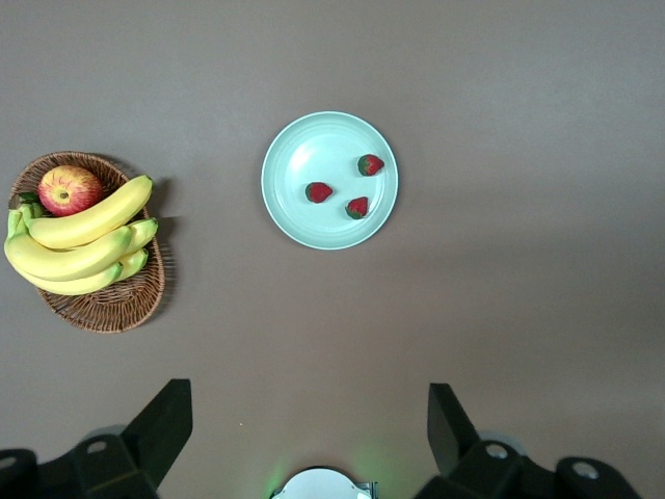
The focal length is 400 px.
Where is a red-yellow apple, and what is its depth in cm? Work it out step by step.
Position in the image: (69, 189)
Edge pixels: (58, 166), (80, 210)
Size in the image = √((80 - 58)² + (210 - 166)²) = 49 px
Physical size ≈ 6.3 cm
Distance = focal length × physical size / size in the image = 400 × 6.3 / 49 = 51.4 cm
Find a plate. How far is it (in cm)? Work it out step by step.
Position in the image: (313, 146)
Edge pixels: (329, 111), (329, 250)
Size in the image = 250 - 111 = 139 px
Physical size ≈ 19.9 cm
Distance = focal length × physical size / size in the image = 400 × 19.9 / 139 = 57.3 cm
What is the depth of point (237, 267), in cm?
64.1
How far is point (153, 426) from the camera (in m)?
0.118
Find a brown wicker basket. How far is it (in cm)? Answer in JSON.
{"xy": [105, 301], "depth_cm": 64.4}
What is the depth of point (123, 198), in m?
0.541
